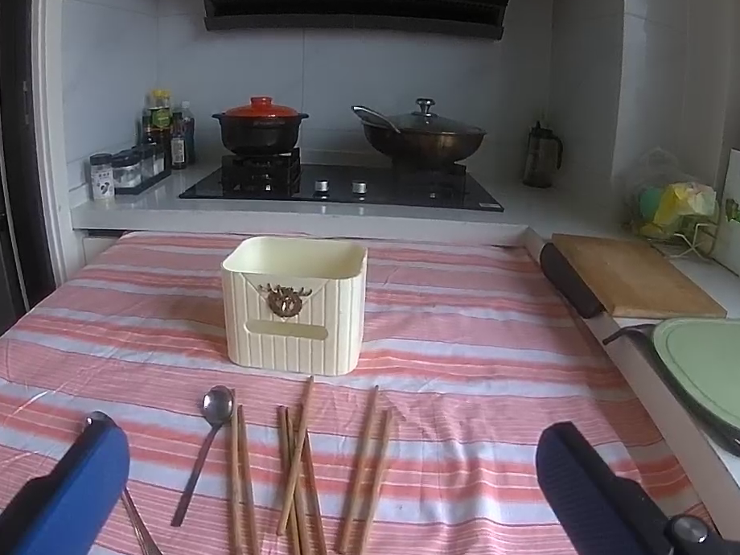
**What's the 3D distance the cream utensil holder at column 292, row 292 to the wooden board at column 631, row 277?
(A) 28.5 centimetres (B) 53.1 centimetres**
(B) 53.1 centimetres

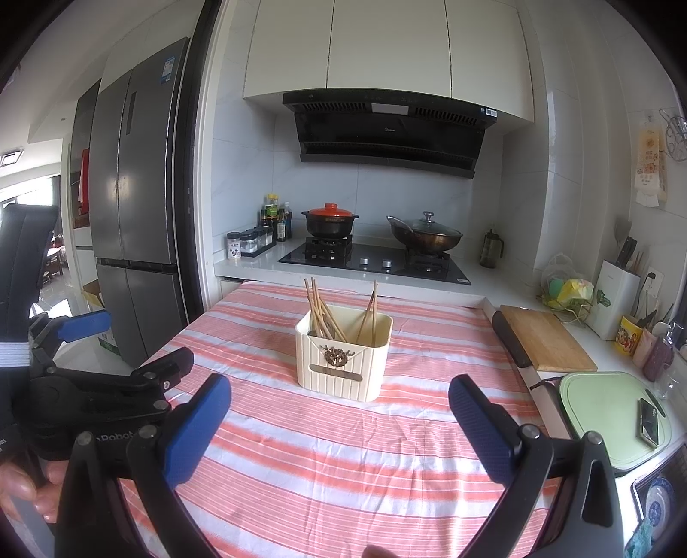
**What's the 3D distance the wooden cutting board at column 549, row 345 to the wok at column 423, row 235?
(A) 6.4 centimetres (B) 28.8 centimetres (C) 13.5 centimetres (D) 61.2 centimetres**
(D) 61.2 centimetres

